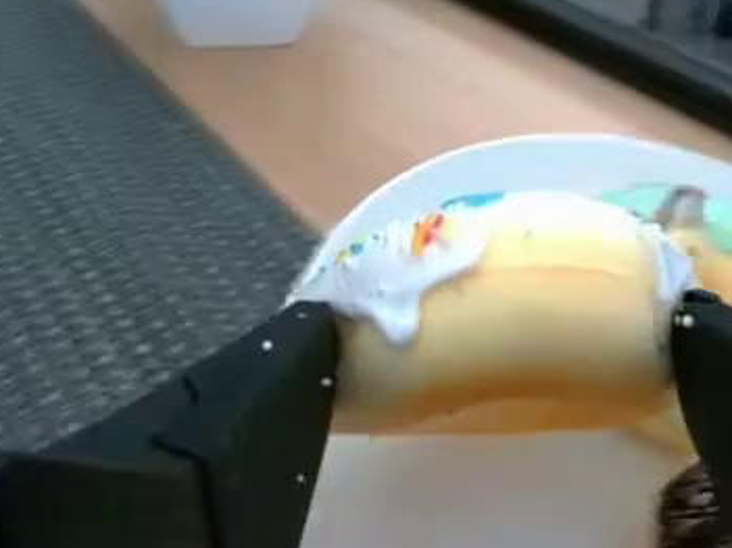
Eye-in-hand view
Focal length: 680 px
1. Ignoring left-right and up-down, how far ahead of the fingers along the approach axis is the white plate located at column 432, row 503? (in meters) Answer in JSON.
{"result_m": 0.021}
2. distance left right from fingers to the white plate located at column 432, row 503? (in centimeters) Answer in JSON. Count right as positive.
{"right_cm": -1.2}
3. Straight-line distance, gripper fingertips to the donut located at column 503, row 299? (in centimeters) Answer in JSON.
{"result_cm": 1.7}
